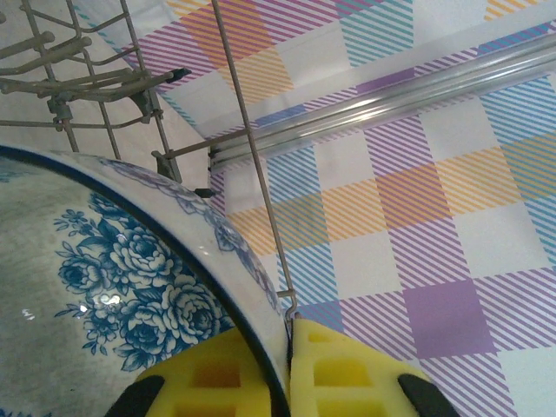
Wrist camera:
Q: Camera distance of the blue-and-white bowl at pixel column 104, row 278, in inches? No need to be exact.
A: 5 inches
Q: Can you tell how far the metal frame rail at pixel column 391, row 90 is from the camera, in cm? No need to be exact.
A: 54 centimetres
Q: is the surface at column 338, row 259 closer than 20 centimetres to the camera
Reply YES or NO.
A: NO
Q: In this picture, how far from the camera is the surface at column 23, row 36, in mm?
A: 279 millimetres
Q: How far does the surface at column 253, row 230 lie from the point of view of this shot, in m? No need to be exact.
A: 0.58 metres
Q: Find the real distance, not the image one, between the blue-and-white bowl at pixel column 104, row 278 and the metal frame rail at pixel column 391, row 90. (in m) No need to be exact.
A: 0.52 metres
